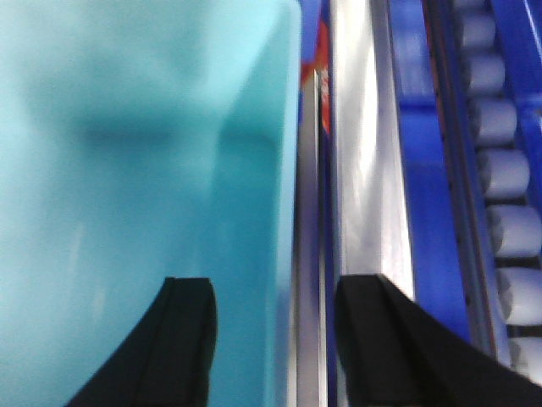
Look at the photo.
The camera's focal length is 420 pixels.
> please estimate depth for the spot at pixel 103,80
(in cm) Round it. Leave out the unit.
22
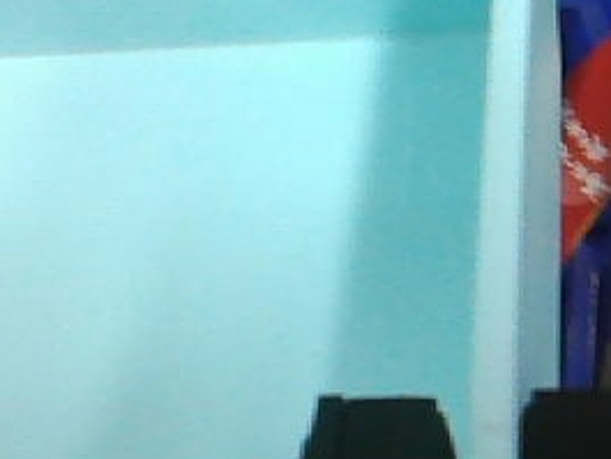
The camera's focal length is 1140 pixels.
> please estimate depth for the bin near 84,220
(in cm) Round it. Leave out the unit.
24
